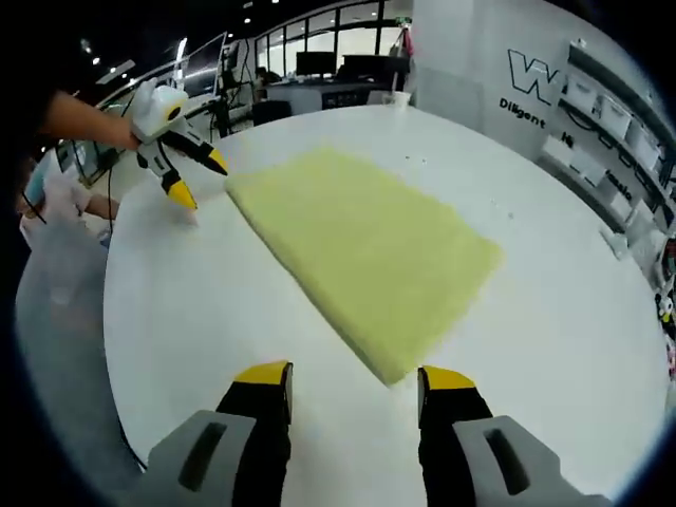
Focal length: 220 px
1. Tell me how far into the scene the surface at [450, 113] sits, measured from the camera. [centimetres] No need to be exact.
88 centimeters
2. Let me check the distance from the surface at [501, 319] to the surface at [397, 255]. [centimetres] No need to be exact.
13 centimeters
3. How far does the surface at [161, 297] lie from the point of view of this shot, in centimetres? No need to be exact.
18 centimeters
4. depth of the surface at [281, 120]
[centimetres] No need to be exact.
59 centimeters
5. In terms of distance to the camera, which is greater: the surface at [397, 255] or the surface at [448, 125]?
the surface at [448, 125]
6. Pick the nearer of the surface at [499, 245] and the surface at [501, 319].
the surface at [501, 319]
